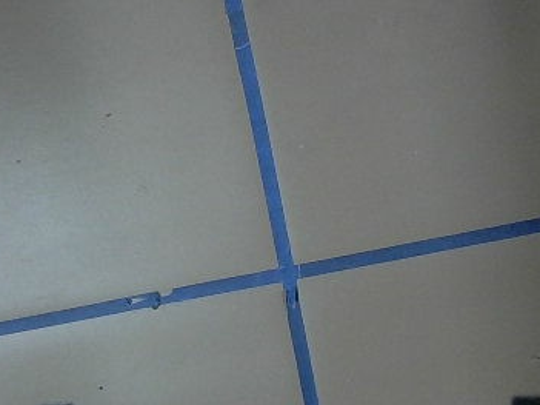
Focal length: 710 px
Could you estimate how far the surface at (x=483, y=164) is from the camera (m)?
Seen from the camera, the surface at (x=483, y=164) lies at a depth of 0.475 meters.
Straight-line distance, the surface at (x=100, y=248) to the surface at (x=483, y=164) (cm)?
From the surface at (x=100, y=248) to the surface at (x=483, y=164) it is 26.2 centimeters.
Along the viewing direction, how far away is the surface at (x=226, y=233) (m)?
The distance from the camera to the surface at (x=226, y=233) is 0.482 meters.
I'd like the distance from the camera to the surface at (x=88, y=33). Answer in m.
The distance between the lens and the surface at (x=88, y=33) is 0.441 meters.
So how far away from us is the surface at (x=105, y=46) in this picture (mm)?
Measured from the camera, the surface at (x=105, y=46) is 444 millimeters away.
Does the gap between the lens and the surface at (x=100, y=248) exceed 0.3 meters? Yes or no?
yes
